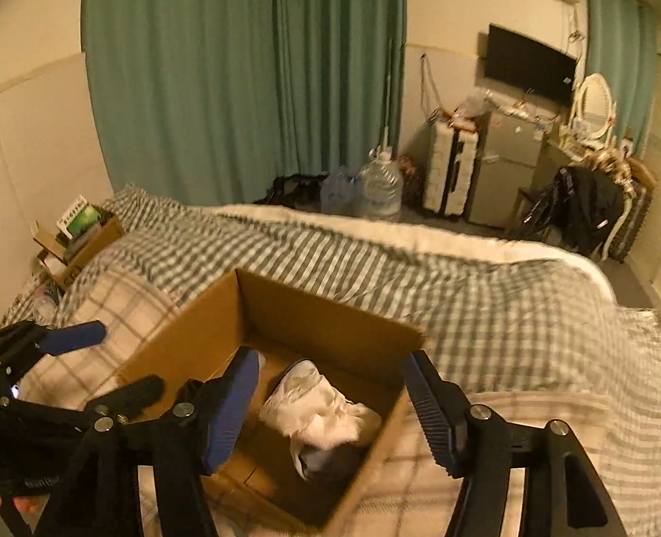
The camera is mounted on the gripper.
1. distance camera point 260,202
196 cm
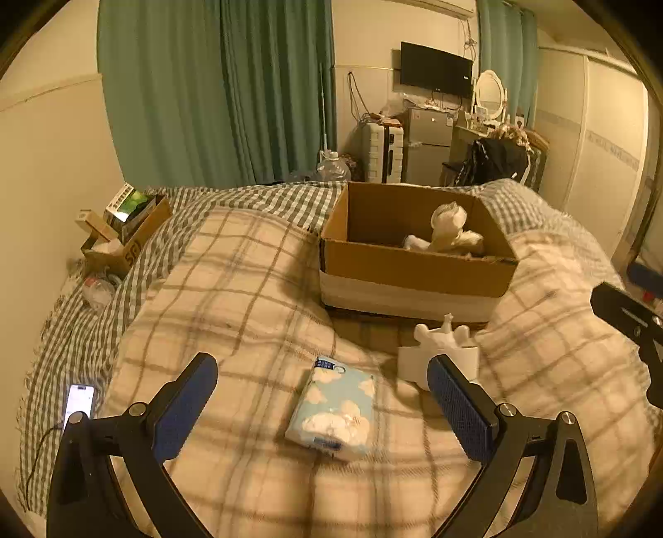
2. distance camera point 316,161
222 cm
